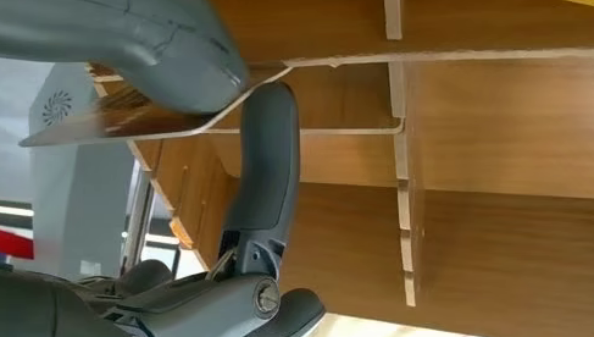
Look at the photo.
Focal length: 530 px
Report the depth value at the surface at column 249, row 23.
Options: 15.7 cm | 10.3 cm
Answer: 15.7 cm
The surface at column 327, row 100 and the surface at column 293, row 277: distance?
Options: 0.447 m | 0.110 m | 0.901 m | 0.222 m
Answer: 0.110 m
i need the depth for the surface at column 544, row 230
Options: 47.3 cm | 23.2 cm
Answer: 23.2 cm
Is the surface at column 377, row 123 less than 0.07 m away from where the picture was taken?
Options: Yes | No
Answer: No
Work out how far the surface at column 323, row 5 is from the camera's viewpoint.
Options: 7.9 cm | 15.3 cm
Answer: 15.3 cm
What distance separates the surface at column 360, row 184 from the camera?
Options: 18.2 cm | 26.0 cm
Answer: 26.0 cm
